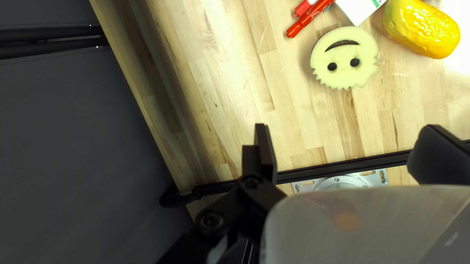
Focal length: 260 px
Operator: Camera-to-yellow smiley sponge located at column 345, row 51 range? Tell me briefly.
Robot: About 0.417 m from the camera.
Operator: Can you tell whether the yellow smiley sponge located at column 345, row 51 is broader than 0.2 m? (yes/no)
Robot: No
